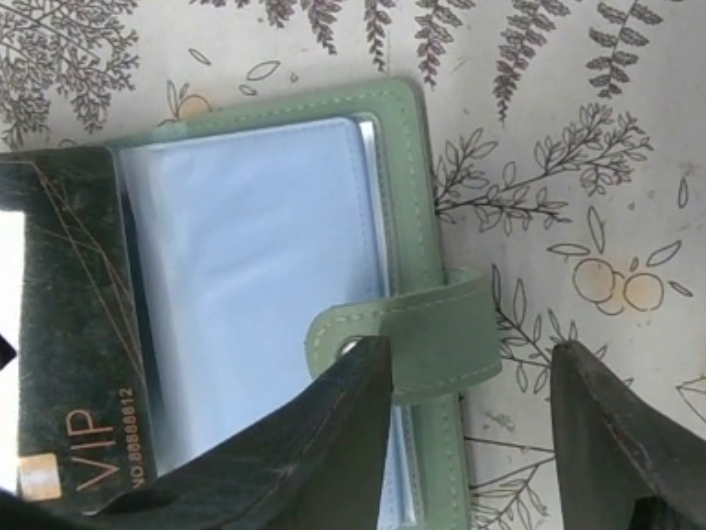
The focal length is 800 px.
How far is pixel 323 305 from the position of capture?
18.2 cm

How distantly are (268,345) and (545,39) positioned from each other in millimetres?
93

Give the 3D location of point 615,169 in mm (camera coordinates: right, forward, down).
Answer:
(54, 158, -20)

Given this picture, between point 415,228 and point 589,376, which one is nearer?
point 589,376

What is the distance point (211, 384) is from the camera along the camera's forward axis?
7.82 inches

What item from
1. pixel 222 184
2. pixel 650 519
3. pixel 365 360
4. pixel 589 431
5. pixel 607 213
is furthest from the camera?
pixel 222 184

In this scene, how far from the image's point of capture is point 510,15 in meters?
0.16

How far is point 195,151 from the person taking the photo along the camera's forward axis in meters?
0.19

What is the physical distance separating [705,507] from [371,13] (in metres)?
0.14

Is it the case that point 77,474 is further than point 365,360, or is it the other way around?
point 77,474

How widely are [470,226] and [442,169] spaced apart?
1.4 centimetres

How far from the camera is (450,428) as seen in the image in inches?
6.85

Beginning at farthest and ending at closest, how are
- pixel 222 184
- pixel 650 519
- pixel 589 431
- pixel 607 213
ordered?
pixel 222 184
pixel 607 213
pixel 589 431
pixel 650 519

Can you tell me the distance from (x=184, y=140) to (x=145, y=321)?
0.04 metres

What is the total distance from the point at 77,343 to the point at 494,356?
0.322 feet

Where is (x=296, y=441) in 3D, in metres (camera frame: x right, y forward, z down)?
(-0.006, 0.095, 0.021)

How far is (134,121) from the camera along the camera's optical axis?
0.691ft

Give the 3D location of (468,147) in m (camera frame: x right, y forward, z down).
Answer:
(0.026, 0.171, -0.026)

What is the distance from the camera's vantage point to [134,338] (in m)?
0.20

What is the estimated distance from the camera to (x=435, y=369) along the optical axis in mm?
158

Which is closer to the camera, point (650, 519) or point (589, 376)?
point (650, 519)

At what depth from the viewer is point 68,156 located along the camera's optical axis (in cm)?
19.1
